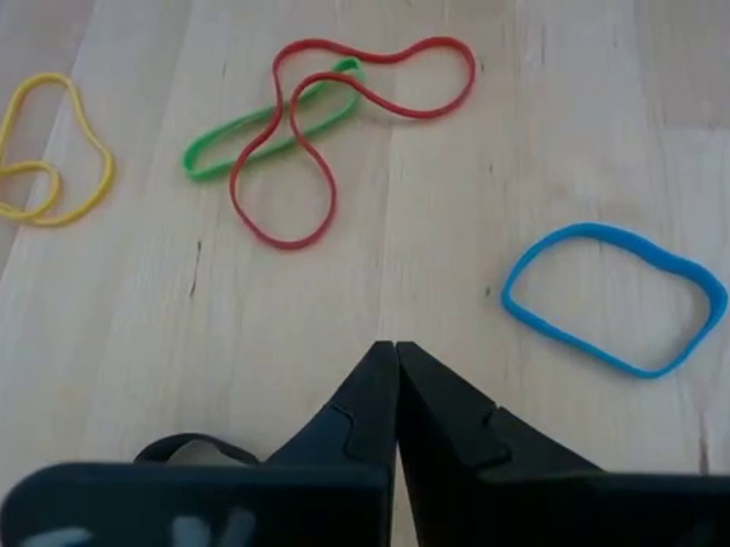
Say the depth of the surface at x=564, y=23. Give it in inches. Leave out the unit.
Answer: 8.2
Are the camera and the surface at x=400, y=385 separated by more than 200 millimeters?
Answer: nope
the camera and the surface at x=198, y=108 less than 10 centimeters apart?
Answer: nope
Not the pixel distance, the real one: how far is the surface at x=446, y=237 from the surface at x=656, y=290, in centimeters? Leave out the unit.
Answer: 7.0
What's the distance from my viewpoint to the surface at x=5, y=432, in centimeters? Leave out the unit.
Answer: 15.1
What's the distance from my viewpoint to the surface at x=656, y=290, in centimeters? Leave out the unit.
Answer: 16.7
